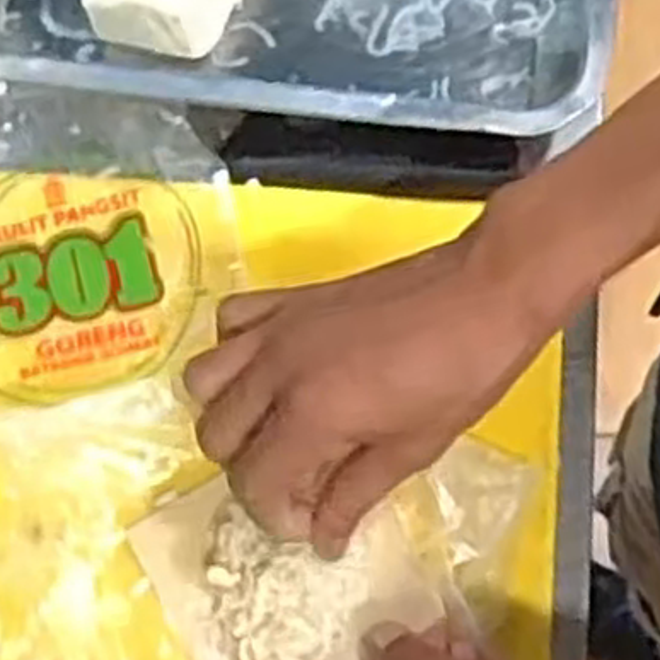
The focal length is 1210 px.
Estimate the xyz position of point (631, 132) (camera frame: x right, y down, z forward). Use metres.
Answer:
(0.103, -0.067, 0.406)

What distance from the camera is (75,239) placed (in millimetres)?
526

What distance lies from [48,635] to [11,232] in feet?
0.567

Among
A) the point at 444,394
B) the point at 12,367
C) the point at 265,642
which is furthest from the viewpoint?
the point at 12,367

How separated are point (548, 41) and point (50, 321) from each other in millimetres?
253

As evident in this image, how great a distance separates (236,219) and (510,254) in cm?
15.6

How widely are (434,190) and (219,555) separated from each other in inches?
6.99

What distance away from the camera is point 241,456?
430mm

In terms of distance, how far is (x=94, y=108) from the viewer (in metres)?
0.535

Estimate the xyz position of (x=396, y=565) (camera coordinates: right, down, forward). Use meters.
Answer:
(0.026, 0.092, 0.472)

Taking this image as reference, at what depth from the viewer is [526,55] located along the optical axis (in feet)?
1.796

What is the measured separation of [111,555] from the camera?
48.3cm

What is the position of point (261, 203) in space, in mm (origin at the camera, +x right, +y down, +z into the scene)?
(-29, -55, 531)

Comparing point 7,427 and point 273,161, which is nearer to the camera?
point 7,427

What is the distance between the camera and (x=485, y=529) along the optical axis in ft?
1.557

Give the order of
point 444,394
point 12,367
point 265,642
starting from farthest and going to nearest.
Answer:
1. point 12,367
2. point 265,642
3. point 444,394

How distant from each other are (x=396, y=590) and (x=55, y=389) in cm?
16.3

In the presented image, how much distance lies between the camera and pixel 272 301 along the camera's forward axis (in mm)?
446

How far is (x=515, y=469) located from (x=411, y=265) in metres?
0.102

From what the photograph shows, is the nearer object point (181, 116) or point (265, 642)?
point (265, 642)

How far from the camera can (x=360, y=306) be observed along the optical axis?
1.376 feet

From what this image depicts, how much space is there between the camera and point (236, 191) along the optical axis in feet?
1.742

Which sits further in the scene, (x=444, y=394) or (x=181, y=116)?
(x=181, y=116)
